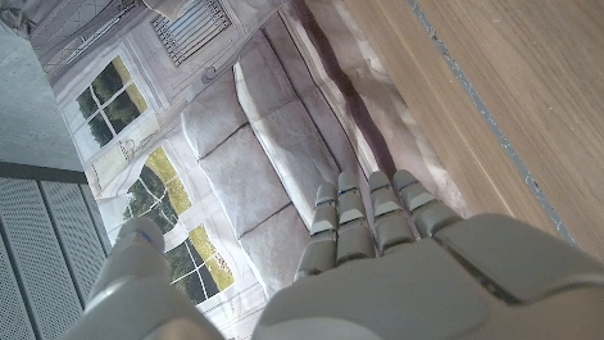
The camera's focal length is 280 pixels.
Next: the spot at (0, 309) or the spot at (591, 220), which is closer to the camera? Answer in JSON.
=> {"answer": "spot at (591, 220)"}
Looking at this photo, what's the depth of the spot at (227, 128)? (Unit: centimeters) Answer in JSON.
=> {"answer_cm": 64.0}
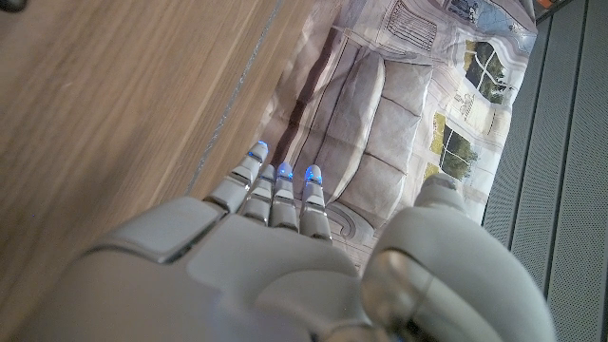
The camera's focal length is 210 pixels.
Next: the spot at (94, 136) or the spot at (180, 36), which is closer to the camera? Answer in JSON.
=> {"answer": "spot at (94, 136)"}
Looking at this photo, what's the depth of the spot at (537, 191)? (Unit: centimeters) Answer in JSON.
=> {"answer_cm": 124.0}
